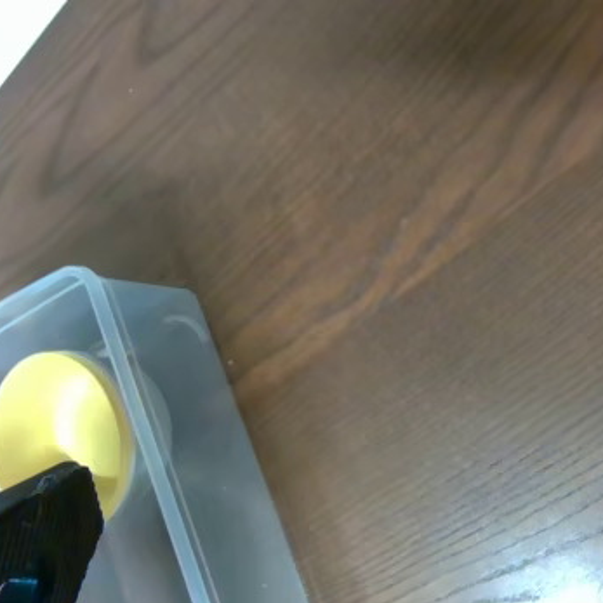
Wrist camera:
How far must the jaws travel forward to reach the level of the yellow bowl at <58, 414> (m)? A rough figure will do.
0.23m
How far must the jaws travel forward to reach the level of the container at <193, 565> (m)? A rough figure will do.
0.12m
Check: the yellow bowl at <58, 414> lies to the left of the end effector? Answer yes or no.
Yes
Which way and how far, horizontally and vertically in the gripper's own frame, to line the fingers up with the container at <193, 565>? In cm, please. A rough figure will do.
Left: 8cm, then down: 15cm
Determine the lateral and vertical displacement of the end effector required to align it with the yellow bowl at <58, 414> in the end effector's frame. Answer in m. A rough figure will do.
Left: 0.19m, then down: 0.14m
